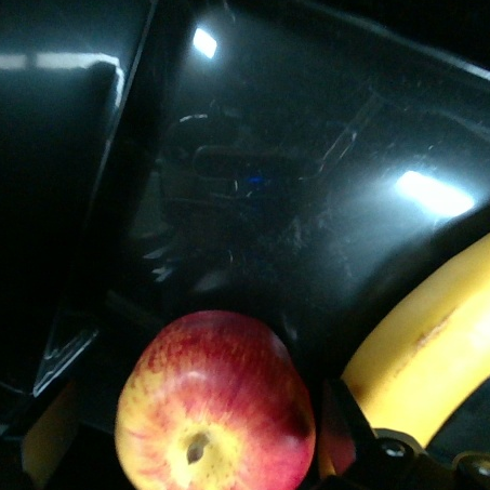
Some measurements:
<question>Splitting the image down the middle, would the right piece hold more or less of the banana than the left piece?
(a) less
(b) more</question>
<answer>b</answer>
<question>If I drag the banana straight away from the apple, which way does it move in the image, right or left?
(a) left
(b) right</question>
<answer>b</answer>
